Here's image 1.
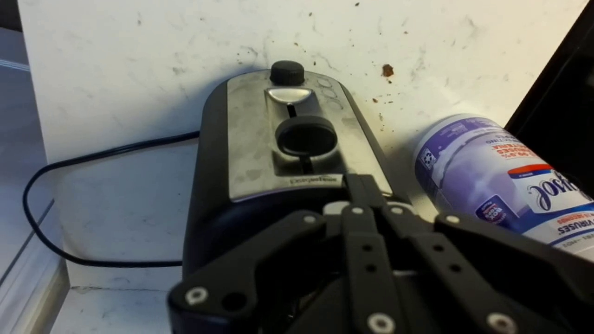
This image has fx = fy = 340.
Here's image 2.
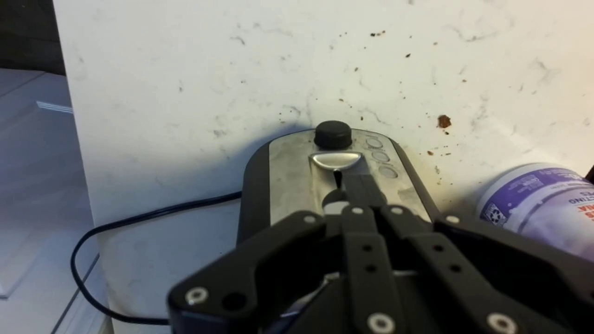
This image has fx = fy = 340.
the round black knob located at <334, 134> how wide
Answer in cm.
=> approximately 2.8 cm
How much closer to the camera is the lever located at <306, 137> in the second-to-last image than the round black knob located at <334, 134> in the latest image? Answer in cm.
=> 4.7 cm
